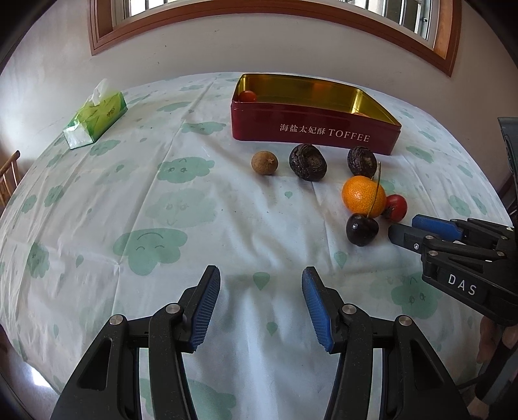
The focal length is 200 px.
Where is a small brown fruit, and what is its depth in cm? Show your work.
Pixel: (265, 163)
Edge pixels: (251, 162), (277, 162)
Size in pixels = 277 - 251 = 26 px
Physical size ≈ 2.5 cm
Depth = focal length × physical size / size in pixels = 200 × 2.5 / 26 = 19.2 cm
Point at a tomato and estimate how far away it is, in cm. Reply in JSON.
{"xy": [396, 207], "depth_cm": 15.1}
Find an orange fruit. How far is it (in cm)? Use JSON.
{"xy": [358, 191], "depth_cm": 14.9}
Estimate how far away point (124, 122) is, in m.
0.290
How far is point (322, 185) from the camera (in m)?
0.191
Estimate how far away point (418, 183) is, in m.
0.208
